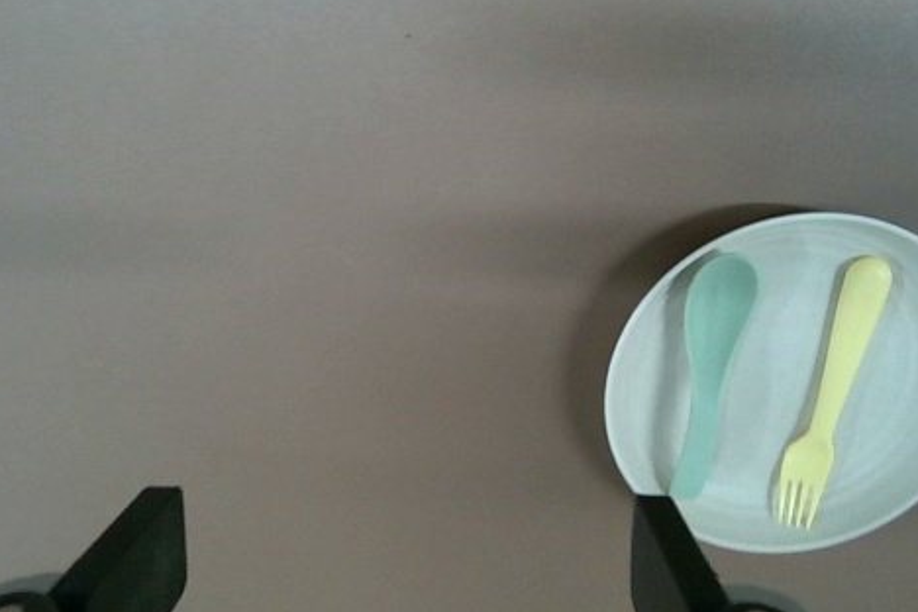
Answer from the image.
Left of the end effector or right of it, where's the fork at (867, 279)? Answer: Confirmed: right.
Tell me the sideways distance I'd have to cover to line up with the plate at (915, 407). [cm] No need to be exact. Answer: Best guess: 27 centimetres right.
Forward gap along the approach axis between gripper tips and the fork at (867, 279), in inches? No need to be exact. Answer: The fork at (867, 279) is 9 inches ahead.
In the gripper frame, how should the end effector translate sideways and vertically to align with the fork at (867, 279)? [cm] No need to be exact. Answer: It's 22 centimetres right and 3 centimetres up.
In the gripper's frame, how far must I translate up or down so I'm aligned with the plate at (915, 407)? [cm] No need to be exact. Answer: It's 5 centimetres down.
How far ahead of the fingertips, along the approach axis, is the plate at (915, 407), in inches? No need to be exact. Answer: 10 inches forward.
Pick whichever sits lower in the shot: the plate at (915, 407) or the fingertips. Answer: In the shot, the fingertips appear lower than the plate at (915, 407).
